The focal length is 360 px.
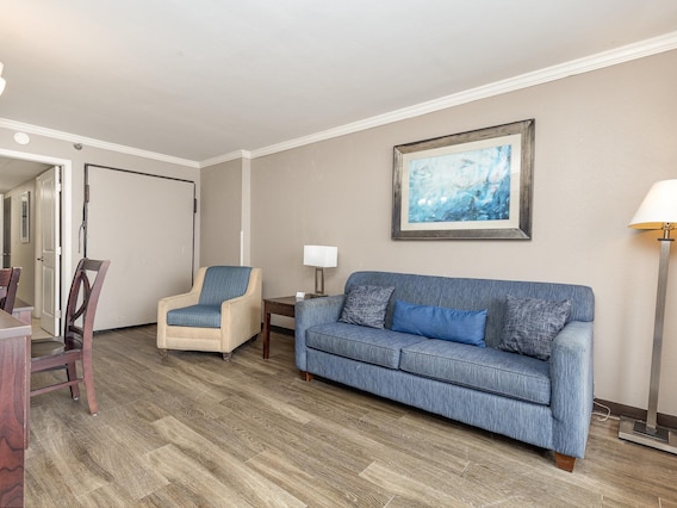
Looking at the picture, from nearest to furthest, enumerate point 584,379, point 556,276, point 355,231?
point 584,379 → point 556,276 → point 355,231

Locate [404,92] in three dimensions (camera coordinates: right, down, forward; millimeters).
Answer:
(546, -1339, 3022)

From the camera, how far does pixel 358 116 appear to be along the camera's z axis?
3570 mm

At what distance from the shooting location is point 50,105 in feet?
10.6

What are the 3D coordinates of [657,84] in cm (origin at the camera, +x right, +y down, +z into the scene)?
(199, -106, 232)

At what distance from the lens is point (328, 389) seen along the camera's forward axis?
2.83 meters

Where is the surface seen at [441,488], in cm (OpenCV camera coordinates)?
(47, 108, 169)

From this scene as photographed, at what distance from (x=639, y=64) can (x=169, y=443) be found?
3665mm

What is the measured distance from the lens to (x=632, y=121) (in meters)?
2.39

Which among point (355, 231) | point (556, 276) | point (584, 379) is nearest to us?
point (584, 379)

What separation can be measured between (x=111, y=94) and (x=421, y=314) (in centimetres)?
313

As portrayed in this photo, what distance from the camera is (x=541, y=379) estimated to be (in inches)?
75.4

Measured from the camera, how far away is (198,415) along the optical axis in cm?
233

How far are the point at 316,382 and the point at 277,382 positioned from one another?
12.6 inches

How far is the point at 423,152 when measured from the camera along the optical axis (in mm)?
3241

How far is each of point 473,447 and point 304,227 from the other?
9.26 ft

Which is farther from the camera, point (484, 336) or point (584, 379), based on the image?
point (484, 336)

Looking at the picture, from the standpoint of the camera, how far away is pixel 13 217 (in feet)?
21.2

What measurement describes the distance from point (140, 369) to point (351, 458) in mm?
2205

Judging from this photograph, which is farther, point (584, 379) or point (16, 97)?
point (16, 97)

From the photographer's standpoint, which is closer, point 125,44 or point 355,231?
point 125,44

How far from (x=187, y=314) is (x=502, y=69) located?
335 cm

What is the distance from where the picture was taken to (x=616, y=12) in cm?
202
